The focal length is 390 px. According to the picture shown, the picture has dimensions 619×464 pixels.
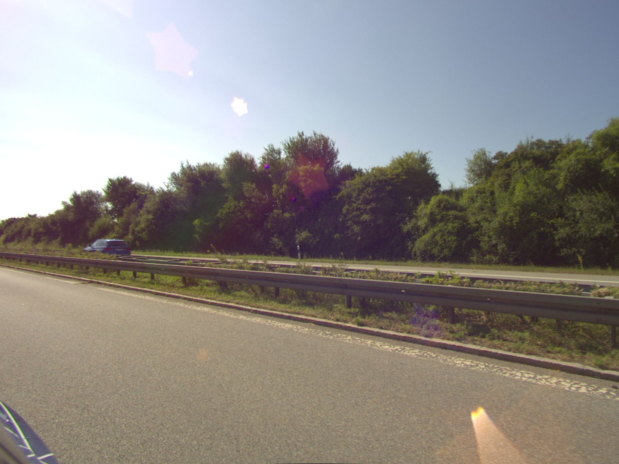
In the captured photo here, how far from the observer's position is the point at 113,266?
13.7 metres

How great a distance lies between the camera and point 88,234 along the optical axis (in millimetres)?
66667

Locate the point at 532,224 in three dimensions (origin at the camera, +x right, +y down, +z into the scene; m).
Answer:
(10.66, -0.37, 18.18)

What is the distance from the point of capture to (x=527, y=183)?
19.6 metres

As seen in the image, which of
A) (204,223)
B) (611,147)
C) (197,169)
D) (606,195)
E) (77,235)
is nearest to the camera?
(606,195)

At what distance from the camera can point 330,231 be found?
28627 mm

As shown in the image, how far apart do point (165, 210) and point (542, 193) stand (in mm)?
39056

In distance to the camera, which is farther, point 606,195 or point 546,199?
point 546,199

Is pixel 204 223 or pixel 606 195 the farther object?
pixel 204 223

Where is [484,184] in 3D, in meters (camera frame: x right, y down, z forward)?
(10.50, -2.77, 22.76)

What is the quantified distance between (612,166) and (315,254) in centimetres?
1853

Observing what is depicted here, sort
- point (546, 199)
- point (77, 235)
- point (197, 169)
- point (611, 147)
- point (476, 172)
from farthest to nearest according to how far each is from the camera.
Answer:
1. point (77, 235)
2. point (197, 169)
3. point (476, 172)
4. point (611, 147)
5. point (546, 199)

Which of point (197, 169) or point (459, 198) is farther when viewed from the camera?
point (197, 169)

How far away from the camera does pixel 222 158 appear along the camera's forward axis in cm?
4046

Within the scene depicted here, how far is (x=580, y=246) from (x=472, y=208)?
19.6ft

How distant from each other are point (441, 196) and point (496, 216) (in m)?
4.51

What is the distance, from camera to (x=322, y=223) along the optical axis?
96.2 feet

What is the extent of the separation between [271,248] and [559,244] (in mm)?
21311

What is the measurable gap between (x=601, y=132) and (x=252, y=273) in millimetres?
21219

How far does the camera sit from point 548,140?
72.4ft

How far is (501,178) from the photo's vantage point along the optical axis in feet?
72.4

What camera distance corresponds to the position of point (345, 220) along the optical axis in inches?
1105

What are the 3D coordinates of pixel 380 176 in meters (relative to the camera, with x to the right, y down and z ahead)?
(5.29, -3.95, 28.35)
